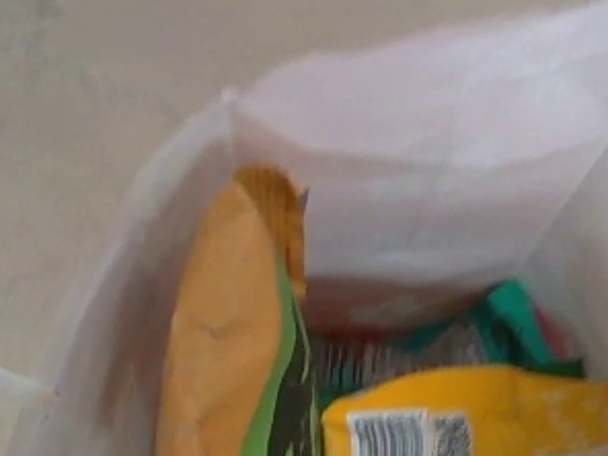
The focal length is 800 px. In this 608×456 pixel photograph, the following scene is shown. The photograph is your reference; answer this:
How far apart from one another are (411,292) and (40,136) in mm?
248

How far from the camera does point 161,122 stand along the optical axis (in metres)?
0.47

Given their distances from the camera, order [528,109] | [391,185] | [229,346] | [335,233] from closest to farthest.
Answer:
[229,346]
[528,109]
[391,185]
[335,233]

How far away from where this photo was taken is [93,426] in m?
0.19

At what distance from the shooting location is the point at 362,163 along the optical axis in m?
0.22

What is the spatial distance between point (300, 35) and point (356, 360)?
0.681 ft

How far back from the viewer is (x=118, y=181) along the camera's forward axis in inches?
17.89

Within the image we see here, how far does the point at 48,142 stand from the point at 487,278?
0.27m

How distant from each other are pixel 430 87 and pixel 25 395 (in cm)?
30.4

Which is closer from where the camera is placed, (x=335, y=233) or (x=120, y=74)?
(x=335, y=233)

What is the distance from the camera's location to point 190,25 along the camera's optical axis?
49.3 centimetres

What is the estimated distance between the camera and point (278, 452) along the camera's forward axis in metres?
0.18

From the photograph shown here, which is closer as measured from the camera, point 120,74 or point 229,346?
point 229,346

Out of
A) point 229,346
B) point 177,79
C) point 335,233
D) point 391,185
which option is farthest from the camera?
point 177,79

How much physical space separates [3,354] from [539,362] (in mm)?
271

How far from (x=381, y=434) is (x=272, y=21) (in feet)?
1.03

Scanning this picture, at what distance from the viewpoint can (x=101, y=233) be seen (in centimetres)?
44.2

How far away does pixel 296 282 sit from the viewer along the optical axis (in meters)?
0.20

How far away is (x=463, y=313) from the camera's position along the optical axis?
1.200 ft

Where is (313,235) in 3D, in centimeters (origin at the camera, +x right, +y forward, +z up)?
(0.3, 27.4, -0.3)

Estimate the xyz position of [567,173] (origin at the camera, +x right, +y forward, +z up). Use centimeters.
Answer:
(8.3, 25.2, 1.7)

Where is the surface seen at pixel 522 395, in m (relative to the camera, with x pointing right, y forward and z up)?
(0.076, 0.273, -0.058)
